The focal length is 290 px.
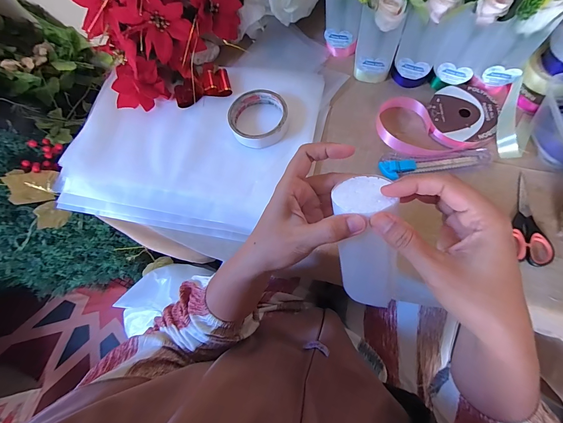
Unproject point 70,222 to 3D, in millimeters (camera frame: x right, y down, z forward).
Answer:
(-549, 29, 748)

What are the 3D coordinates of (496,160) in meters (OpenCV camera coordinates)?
(0.288, -0.069, 0.385)

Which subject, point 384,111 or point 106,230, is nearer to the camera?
point 384,111

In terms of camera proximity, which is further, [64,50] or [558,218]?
[64,50]

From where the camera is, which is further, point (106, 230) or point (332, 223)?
point (106, 230)

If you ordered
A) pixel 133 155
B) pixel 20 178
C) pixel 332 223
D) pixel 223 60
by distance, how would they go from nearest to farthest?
1. pixel 332 223
2. pixel 133 155
3. pixel 223 60
4. pixel 20 178

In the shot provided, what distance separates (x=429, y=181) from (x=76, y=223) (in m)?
0.850

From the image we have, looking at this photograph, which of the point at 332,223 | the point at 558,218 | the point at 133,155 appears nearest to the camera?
the point at 332,223

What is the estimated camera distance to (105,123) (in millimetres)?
463

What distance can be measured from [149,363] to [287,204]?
22.6cm

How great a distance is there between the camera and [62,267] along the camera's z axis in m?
0.802

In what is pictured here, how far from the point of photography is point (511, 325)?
187mm

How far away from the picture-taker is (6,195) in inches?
27.39

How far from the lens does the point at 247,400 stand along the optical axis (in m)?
0.267

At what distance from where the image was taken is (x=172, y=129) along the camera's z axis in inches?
17.83

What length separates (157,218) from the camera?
0.408 metres

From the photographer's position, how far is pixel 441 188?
0.663 feet

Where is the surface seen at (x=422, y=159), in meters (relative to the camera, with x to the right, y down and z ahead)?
(0.192, -0.070, 0.392)

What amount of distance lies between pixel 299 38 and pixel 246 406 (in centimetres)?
52.5

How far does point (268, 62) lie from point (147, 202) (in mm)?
298

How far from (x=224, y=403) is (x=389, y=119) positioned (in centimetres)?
40.4

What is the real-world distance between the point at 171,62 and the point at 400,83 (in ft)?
1.218

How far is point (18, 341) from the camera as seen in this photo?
3.078ft
